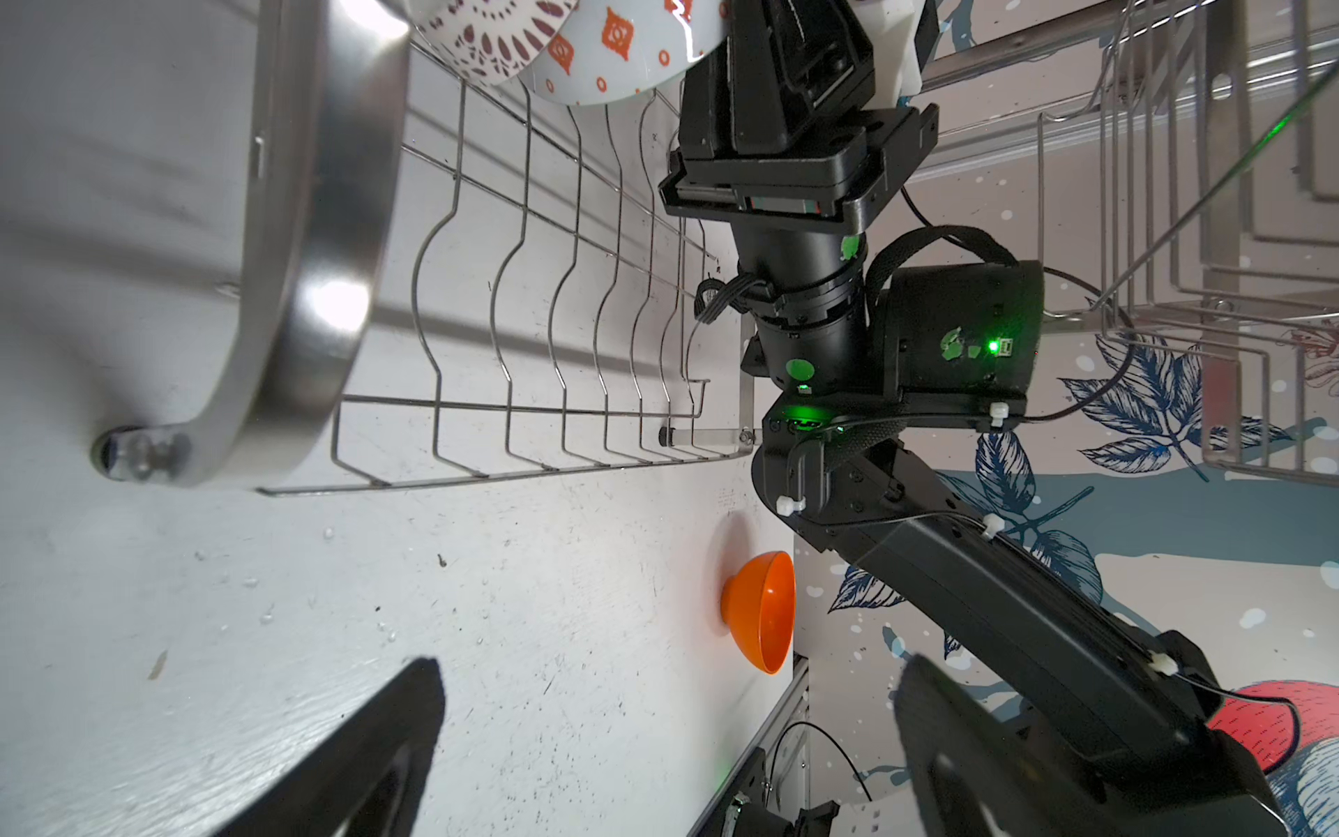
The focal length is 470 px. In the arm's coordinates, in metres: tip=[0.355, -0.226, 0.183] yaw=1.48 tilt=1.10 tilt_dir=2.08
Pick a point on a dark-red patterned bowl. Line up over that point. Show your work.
Dark-red patterned bowl: pixel (492, 36)
Where the gripper would land: (288, 566)
Error right in the image: about 0.007 m
Error up in the image: about 0.158 m
Image right, in the arm's axes = (cos(yaw), sin(yaw)) = (cos(1.48), sin(1.48)) = (0.091, 0.996)
Image up, in the arm's axes = (-sin(yaw), cos(yaw)) = (-0.996, 0.091)
Move = error right * image right + error up * image up = 0.007 * (0.091, 0.996) + 0.158 * (-0.996, 0.091) = (-0.157, 0.021) m
New position = tip + move = (0.355, -0.226) + (-0.157, 0.021) = (0.198, -0.205) m
Distance to move = sqrt((-0.157)^2 + 0.021^2) = 0.158 m
Lined up before moving (within 0.02 m)? 0.158 >= 0.02, so no
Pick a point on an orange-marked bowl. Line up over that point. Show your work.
Orange-marked bowl: pixel (615, 50)
Where the gripper would land: (288, 566)
Error right in the image: about 0.037 m
Error up in the image: about 0.166 m
Image right, in the arm's axes = (cos(yaw), sin(yaw)) = (cos(1.48), sin(1.48)) = (0.091, 0.996)
Image up, in the arm's axes = (-sin(yaw), cos(yaw)) = (-0.996, 0.091)
Move = error right * image right + error up * image up = 0.037 * (0.091, 0.996) + 0.166 * (-0.996, 0.091) = (-0.162, 0.052) m
New position = tip + move = (0.355, -0.226) + (-0.162, 0.052) = (0.193, -0.174) m
Distance to move = sqrt((-0.162)^2 + 0.052^2) = 0.170 m
Lined up before moving (within 0.02 m)? 0.170 >= 0.02, so no
